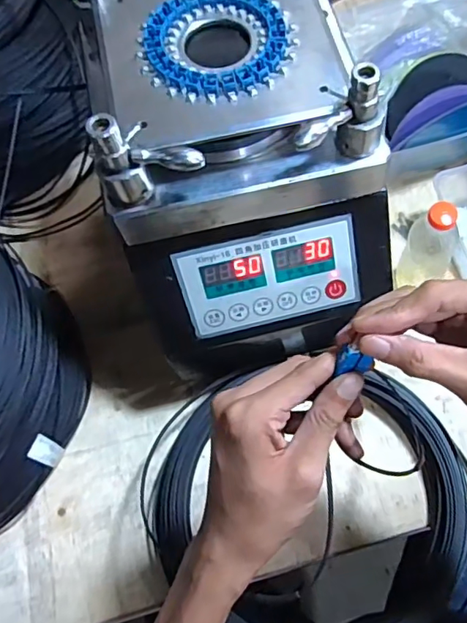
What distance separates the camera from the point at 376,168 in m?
0.409

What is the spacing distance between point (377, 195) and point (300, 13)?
15.1cm

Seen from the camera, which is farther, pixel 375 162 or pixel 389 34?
pixel 389 34

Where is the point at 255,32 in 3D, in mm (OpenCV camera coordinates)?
(21, -212, 413)

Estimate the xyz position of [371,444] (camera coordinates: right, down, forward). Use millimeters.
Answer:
(149, 140, 538)

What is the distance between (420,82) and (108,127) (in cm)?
40.8

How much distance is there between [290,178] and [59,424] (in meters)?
0.333

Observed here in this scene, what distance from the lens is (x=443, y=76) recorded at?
1.922 ft

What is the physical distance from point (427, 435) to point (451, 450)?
2.7cm

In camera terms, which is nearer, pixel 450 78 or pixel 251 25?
pixel 251 25

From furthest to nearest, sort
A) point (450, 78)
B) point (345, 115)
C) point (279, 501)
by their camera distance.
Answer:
1. point (450, 78)
2. point (345, 115)
3. point (279, 501)

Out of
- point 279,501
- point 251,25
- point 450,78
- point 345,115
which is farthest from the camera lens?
point 450,78

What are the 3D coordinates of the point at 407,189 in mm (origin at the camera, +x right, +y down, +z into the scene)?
(232, -158, 669)

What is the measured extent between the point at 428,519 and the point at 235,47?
45.6 cm

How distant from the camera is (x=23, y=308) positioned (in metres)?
0.482

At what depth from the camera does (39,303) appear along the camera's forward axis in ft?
1.686

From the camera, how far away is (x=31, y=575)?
0.534 metres

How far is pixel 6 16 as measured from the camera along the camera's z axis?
1.946 feet

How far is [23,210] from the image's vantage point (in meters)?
0.718

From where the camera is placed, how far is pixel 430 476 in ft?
1.639

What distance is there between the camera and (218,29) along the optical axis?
1.386 feet

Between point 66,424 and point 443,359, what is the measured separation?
0.405 meters

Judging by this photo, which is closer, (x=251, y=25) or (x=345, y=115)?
(x=345, y=115)
